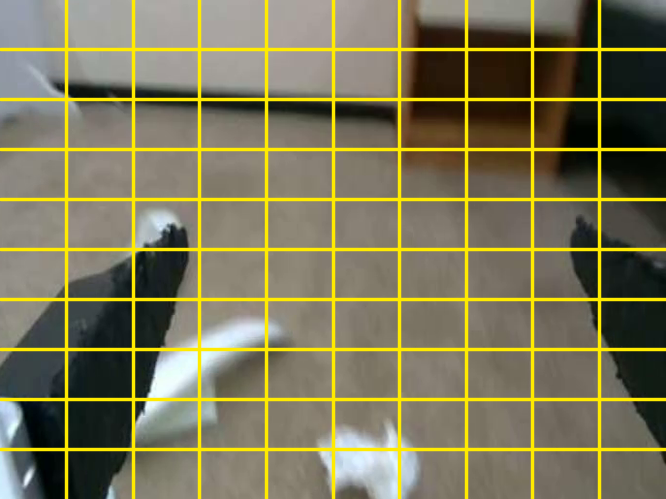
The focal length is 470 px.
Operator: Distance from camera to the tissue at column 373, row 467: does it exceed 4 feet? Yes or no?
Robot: no
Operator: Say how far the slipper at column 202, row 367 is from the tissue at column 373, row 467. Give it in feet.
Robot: 0.7 feet
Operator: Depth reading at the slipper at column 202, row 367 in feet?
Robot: 1.9 feet
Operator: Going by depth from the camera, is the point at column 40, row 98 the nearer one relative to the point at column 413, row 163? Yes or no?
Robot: no
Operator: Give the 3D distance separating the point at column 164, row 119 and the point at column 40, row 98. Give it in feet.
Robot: 1.2 feet
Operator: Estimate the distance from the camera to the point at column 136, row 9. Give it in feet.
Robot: 4.8 feet
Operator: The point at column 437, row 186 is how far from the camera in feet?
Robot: 3.7 feet
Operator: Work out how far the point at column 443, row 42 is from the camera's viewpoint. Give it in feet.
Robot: 4.4 feet
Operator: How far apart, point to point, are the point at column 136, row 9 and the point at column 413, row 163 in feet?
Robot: 3.0 feet
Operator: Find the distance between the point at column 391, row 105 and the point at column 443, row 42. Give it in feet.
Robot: 0.7 feet
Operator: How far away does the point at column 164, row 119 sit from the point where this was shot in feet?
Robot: 4.8 feet
